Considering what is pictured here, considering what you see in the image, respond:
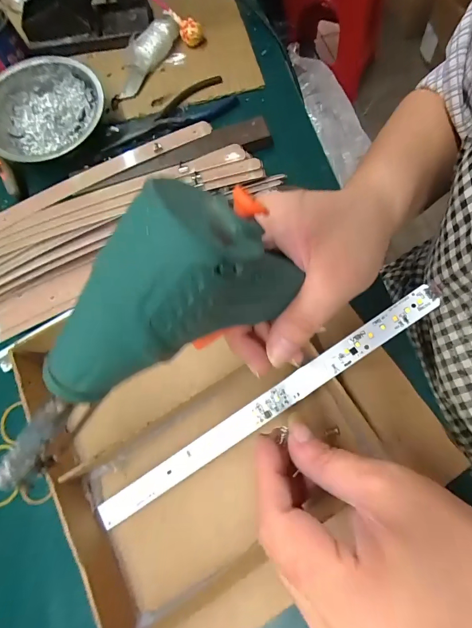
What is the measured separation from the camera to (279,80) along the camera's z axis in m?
0.38

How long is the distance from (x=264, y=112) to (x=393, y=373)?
12.00 inches

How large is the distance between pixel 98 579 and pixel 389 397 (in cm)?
23.4

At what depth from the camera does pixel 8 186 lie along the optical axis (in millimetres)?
341

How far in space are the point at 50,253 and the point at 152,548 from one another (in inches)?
10.05

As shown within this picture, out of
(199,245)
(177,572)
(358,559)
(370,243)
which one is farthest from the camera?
(177,572)

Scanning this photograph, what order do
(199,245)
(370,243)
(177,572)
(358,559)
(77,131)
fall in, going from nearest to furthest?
(199,245) < (358,559) < (370,243) < (177,572) < (77,131)

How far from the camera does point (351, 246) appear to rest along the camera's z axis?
153 millimetres

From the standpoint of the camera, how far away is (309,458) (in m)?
0.17

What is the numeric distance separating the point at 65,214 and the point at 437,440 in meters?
0.37

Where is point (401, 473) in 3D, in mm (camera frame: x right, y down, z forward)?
(77, 72, 147)

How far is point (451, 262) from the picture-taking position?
201 millimetres

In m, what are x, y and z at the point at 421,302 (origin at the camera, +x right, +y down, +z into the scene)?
(0.129, -0.008, 0.214)

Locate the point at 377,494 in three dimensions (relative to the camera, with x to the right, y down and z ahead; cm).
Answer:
(6.3, 7.9, 14.2)

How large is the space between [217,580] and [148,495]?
0.07 meters

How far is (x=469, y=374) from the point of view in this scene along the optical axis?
0.683ft

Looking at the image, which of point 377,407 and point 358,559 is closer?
point 358,559

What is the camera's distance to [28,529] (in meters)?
0.27

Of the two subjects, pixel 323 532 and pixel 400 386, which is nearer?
pixel 323 532

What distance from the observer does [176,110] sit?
0.36 m

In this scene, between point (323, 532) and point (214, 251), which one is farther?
point (323, 532)

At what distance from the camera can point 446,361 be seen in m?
0.22

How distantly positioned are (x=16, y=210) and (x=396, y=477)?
38.5 cm
